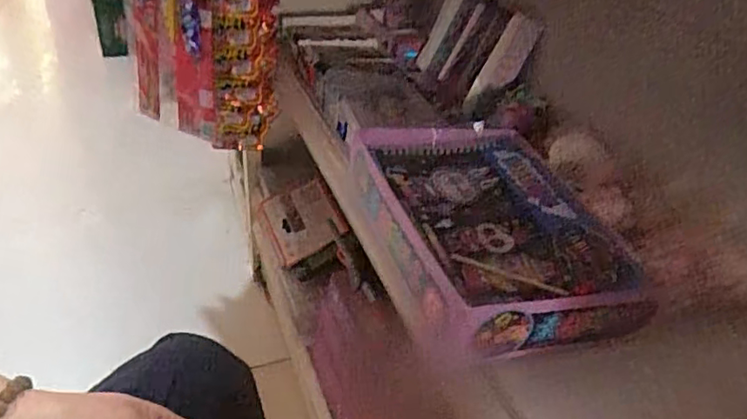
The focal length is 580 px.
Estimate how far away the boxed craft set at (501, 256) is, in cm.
58.1
